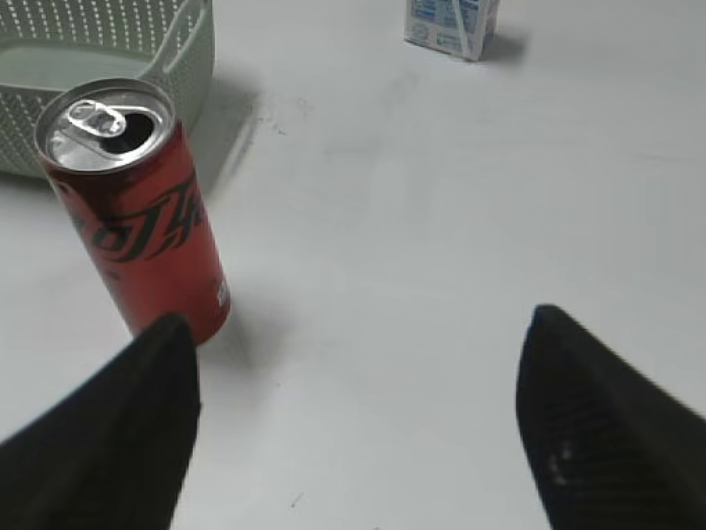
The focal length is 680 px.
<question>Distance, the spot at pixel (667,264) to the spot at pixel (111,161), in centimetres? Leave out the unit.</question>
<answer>31.9</answer>
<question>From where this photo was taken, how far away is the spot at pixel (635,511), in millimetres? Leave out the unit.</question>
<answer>80</answer>
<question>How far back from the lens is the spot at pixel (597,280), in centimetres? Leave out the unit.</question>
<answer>40.0</answer>
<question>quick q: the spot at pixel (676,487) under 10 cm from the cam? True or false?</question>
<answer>true</answer>
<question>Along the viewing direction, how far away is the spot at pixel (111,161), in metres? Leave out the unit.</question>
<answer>0.260</answer>
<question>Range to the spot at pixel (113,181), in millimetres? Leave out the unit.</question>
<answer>261</answer>
